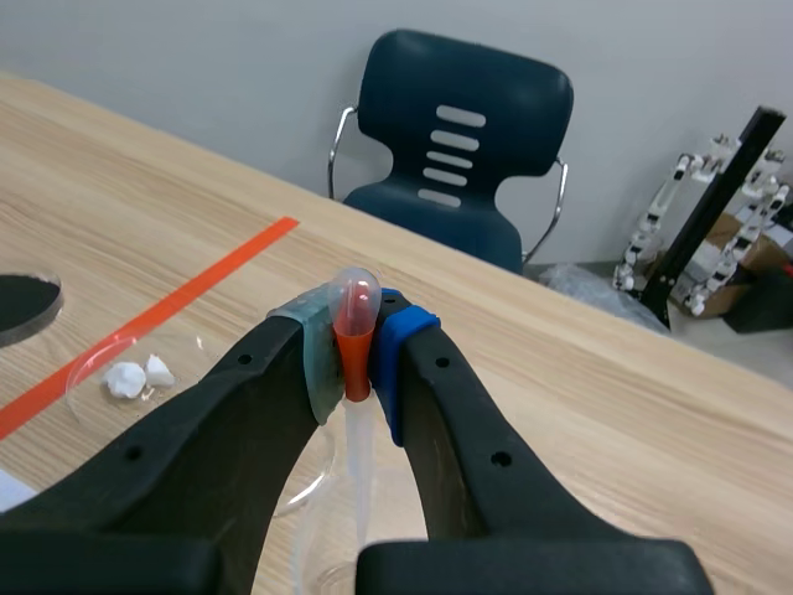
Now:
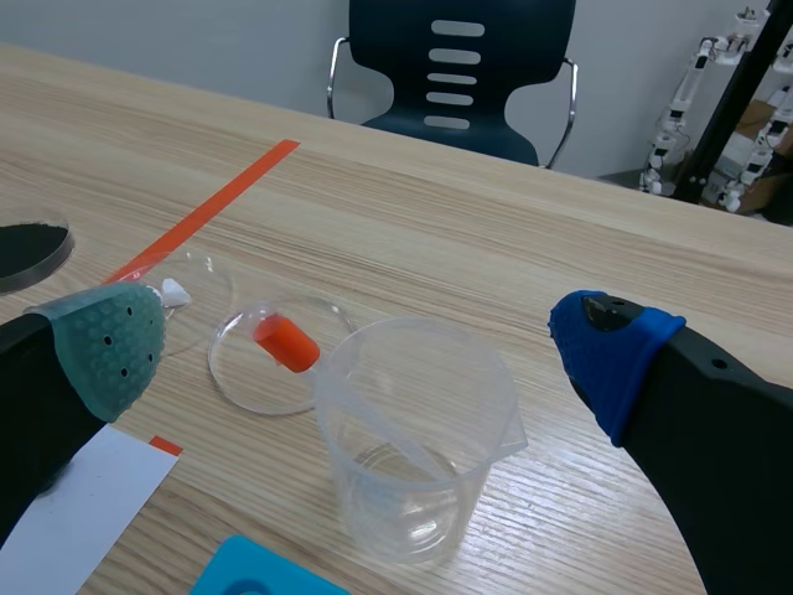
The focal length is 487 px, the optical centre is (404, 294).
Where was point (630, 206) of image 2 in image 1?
[603, 329]
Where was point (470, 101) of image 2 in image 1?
[464, 181]
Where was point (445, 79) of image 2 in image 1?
[443, 159]
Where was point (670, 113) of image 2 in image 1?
[648, 216]
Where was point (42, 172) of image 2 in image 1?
[42, 220]
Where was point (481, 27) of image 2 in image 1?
[482, 119]
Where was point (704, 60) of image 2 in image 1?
[681, 173]
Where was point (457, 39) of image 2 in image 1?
[459, 126]
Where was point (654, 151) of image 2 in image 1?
[630, 248]
